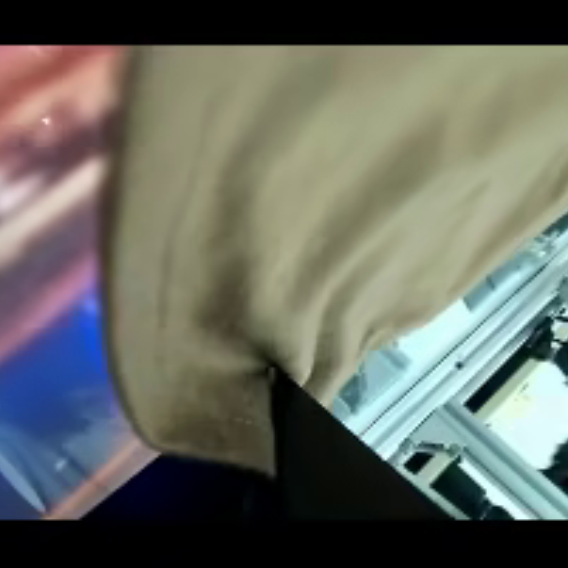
Guess how far point (x=462, y=354) is from the lens. I need it in inches. Number only.
Answer: 18.9
Could you work out the distance between point (x=501, y=337) and point (x=495, y=343) in inches? Number only.
Answer: 0.3
Check: point (x=495, y=343) nearer than 10 inches to camera?
Answer: no
